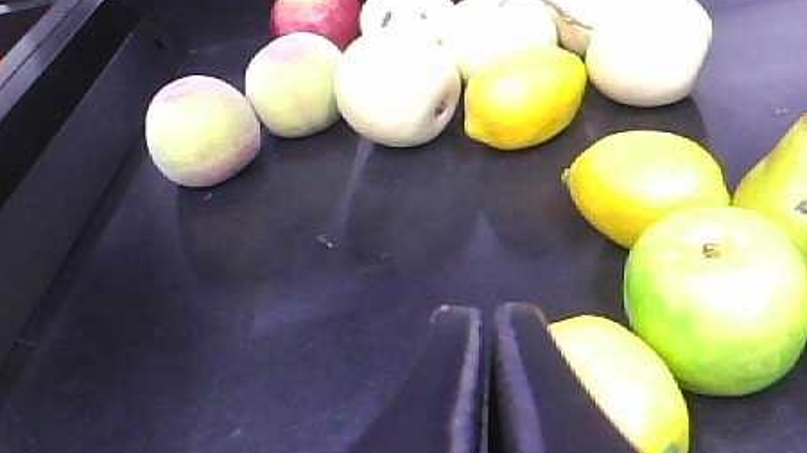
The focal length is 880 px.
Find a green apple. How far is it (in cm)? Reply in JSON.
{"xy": [718, 278], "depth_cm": 36.5}
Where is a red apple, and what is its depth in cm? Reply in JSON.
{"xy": [323, 8], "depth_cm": 70.7}
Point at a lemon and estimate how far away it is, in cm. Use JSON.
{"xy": [617, 367], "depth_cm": 35.7}
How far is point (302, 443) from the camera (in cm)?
42.5
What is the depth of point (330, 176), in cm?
61.4
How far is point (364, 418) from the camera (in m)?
0.43
